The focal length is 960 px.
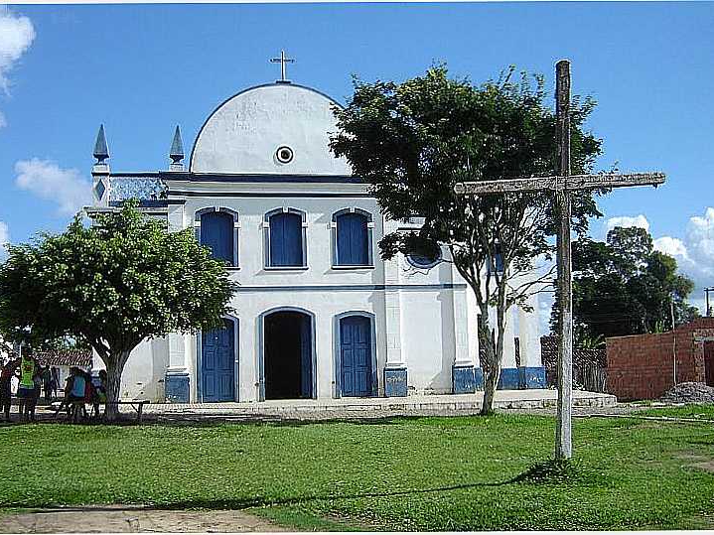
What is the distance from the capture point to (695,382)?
20.9 metres

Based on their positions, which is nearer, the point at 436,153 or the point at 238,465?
the point at 238,465

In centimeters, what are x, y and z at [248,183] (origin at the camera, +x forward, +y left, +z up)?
(2231, 250, 195)

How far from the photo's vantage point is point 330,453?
1194 cm

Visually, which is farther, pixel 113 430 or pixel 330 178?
pixel 330 178

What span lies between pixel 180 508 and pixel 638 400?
54.3 ft

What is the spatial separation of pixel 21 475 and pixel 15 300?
238 inches

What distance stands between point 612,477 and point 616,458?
2048 mm

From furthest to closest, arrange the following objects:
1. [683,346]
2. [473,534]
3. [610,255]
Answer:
[610,255] → [683,346] → [473,534]

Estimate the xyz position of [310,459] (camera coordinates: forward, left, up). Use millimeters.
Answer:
(11370, 550, -2259)

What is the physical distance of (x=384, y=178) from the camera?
1662cm

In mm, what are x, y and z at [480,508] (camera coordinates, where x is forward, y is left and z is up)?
(7870, -1005, -1970)

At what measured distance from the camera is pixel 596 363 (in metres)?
25.5

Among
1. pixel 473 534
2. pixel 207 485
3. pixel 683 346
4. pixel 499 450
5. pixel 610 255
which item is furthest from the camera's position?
pixel 610 255

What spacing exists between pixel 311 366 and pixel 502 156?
28.5 feet

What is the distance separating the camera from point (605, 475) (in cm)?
902

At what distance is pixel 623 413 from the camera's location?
58.4ft

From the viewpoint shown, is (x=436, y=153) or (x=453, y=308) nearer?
(x=436, y=153)

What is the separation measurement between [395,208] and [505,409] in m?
5.25

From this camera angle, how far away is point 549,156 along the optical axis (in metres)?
16.0

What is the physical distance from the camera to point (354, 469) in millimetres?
10383

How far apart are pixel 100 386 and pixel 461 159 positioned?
27.0ft

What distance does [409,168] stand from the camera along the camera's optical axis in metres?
16.3
